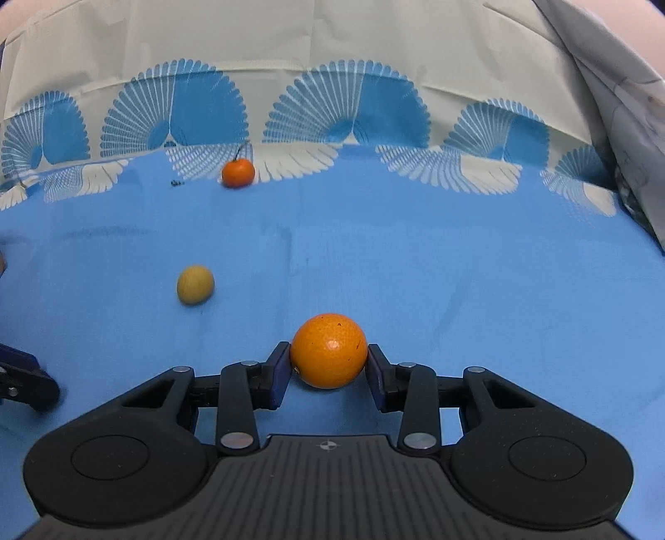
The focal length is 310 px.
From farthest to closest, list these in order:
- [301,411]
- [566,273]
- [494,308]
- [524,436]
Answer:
[566,273] > [494,308] > [301,411] > [524,436]

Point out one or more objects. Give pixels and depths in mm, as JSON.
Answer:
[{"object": "blue tablecloth", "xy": [457, 270], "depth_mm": 240}]

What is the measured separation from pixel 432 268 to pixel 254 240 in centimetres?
14.9

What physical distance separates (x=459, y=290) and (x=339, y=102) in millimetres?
359

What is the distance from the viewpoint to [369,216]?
29.8 cm

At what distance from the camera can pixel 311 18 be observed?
1.175ft

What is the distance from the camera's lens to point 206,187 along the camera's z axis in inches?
13.21

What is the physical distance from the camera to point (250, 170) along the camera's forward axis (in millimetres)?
333

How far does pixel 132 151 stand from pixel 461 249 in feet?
1.680

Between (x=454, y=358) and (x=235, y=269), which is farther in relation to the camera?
(x=235, y=269)

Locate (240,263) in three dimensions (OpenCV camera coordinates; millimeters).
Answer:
(-70, -12, 234)

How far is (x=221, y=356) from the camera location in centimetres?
16.8

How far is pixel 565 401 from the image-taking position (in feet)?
0.467

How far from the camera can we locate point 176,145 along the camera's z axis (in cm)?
42.8

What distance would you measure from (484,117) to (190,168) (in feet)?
1.607

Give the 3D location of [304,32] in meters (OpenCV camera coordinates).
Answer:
(-0.039, -0.380, 0.370)

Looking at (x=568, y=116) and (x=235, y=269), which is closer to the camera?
(x=235, y=269)

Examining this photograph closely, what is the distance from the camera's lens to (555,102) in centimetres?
42.8
